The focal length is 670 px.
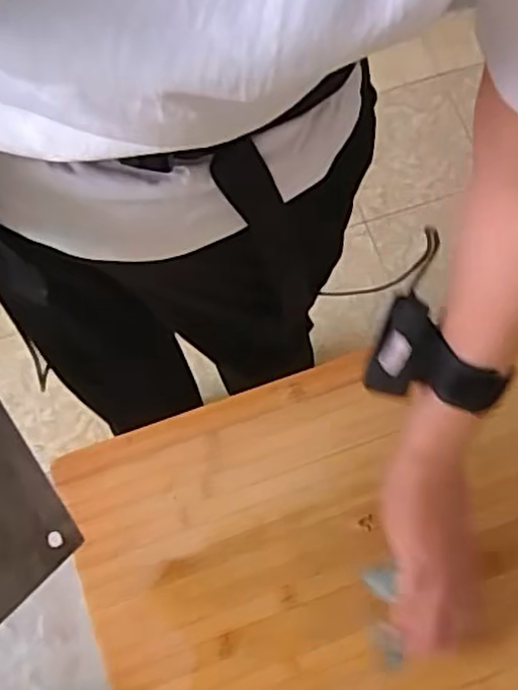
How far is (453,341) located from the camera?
0.440m

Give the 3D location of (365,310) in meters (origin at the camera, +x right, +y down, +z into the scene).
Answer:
(0.221, -0.061, 1.358)

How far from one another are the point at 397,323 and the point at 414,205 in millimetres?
1070

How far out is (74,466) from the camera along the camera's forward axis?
1.948 feet

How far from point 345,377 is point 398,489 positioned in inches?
5.38

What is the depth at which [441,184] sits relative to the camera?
57.57 inches

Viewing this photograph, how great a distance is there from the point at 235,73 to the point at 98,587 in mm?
458

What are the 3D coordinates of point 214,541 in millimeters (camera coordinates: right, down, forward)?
(-35, 171, 572)

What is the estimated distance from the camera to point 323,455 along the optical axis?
1.921 feet

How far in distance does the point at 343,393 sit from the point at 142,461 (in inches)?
7.28

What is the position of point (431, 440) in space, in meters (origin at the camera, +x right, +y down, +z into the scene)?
(0.130, 0.074, 0.486)

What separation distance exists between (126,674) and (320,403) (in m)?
0.276

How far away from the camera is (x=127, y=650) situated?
548mm

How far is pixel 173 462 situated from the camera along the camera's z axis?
23.44 inches

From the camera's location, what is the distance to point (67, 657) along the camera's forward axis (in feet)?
1.866

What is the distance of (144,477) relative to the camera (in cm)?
59.4

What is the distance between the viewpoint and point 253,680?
1.721 ft
